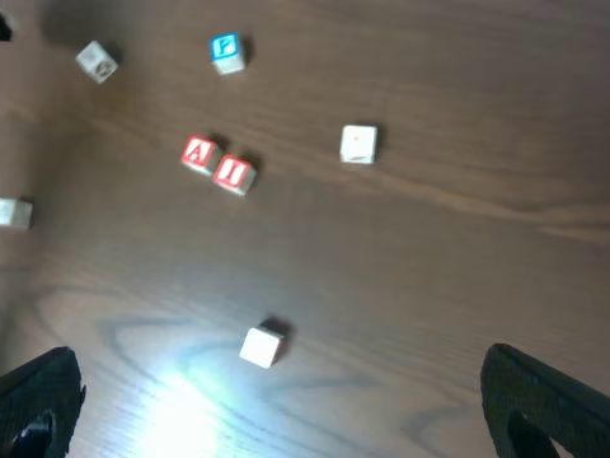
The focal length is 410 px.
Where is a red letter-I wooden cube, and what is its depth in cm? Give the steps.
Pixel: (203, 153)
Opposite edges: (186, 147), (218, 163)
Apparent size = sqrt((218 - 186)^2 + (163 - 147)^2) = 36 px
Real size ≈ 3.8 cm
Distance from the camera = focal length * real size / apparent size = 410 * 3.8 / 36 = 43.3 cm
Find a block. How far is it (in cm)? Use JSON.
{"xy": [95, 61], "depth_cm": 49.5}
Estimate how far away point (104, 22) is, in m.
0.541
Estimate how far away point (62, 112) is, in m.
0.528
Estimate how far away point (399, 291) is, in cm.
40.5
